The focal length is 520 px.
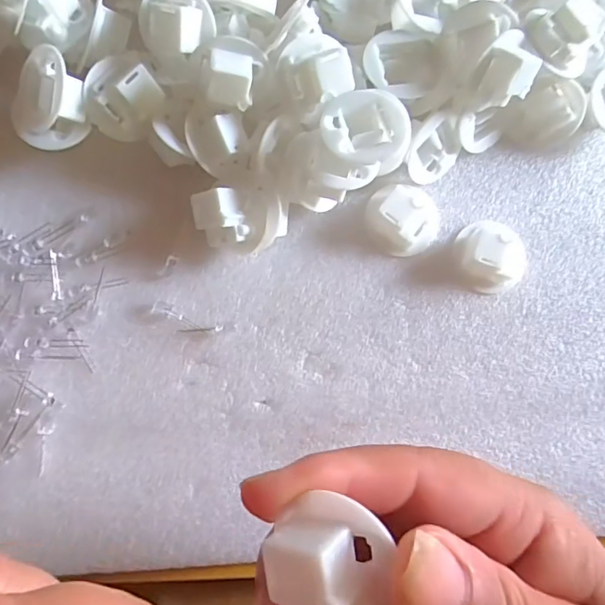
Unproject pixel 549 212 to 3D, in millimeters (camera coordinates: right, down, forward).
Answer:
(116, -42, 241)

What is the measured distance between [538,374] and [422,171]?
10.4 cm

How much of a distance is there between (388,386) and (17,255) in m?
0.167

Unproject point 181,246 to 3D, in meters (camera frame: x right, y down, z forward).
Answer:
(-0.053, -0.025, 0.226)

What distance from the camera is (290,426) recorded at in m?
0.217

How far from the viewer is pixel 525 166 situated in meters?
0.245

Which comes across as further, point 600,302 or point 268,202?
point 600,302

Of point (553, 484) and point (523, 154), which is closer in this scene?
point (553, 484)

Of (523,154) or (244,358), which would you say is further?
(523,154)

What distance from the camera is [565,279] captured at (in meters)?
0.237

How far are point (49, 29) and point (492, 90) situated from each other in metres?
0.181

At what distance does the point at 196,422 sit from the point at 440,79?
0.575ft

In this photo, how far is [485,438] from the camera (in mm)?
224

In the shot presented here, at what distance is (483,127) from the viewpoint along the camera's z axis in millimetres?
236

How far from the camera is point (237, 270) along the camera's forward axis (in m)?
0.227

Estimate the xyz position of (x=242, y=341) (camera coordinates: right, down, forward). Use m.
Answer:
(-0.026, 0.017, 0.222)

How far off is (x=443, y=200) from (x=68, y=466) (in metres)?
0.199

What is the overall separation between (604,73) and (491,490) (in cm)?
20.3

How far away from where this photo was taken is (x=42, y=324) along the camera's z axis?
0.214 meters

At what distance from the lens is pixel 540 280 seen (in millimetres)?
236

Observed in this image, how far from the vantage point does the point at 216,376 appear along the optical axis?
219 millimetres
